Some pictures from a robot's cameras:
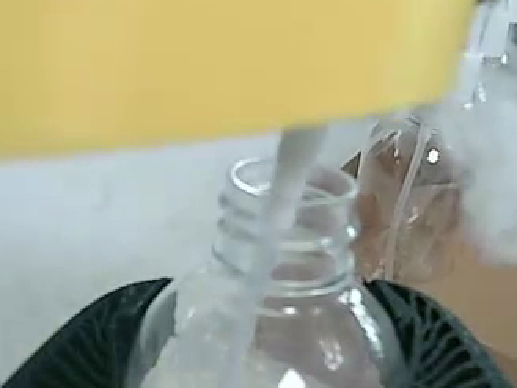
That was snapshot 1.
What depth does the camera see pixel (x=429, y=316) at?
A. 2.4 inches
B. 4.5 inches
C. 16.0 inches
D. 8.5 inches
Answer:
B
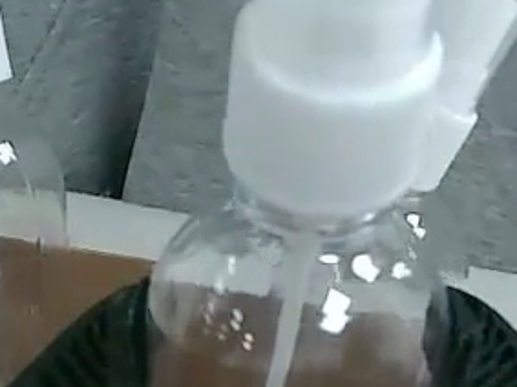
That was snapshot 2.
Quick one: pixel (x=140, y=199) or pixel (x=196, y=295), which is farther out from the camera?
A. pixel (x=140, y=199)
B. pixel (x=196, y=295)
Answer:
A
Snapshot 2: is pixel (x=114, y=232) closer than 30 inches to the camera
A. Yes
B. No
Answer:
A
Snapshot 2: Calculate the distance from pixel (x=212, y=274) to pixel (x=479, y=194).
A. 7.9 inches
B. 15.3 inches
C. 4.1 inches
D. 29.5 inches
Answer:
A
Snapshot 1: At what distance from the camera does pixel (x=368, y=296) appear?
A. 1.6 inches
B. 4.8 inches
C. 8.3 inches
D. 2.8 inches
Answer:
B
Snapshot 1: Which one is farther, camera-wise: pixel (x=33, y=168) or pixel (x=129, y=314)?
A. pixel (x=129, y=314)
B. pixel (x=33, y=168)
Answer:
B
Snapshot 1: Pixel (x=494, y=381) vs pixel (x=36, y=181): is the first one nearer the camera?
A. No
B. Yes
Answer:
B
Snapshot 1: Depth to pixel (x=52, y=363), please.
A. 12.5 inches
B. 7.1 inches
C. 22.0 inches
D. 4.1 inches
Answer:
D
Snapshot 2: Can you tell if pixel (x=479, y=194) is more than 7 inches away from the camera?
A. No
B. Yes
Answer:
B
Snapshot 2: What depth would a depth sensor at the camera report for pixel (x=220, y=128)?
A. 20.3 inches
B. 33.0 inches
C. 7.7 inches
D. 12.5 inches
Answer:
D
